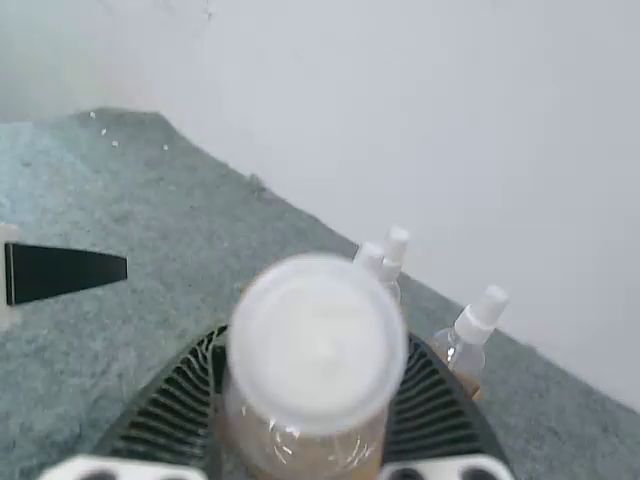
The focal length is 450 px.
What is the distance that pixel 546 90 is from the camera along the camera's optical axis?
0.41m

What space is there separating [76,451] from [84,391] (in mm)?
45

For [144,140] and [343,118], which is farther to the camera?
[144,140]

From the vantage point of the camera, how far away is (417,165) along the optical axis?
0.50 m

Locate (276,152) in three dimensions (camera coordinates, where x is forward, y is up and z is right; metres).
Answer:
(0.604, 0.118, -0.072)

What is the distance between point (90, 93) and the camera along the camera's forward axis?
2.597 ft

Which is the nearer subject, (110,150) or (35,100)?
(110,150)

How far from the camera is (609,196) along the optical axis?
0.41 meters

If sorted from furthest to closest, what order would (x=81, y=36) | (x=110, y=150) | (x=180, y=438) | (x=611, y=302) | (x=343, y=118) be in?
(x=81, y=36)
(x=110, y=150)
(x=343, y=118)
(x=611, y=302)
(x=180, y=438)

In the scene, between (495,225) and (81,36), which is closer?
(495,225)

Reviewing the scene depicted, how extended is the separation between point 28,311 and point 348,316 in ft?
1.18

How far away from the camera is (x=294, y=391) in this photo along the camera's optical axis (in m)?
0.09

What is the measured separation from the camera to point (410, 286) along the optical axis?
52.9 cm

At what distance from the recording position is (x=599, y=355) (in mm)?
455

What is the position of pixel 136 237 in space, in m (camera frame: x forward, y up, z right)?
(0.468, 0.004, -0.200)

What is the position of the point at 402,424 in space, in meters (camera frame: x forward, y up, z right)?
(0.090, -0.036, 0.014)

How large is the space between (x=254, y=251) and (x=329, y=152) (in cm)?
15.8

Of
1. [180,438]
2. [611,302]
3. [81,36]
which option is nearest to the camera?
[180,438]

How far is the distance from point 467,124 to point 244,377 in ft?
1.38

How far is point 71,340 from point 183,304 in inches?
3.63

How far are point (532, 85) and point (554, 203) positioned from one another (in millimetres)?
112

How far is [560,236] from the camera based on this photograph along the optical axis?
0.44m

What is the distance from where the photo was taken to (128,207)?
50.8cm
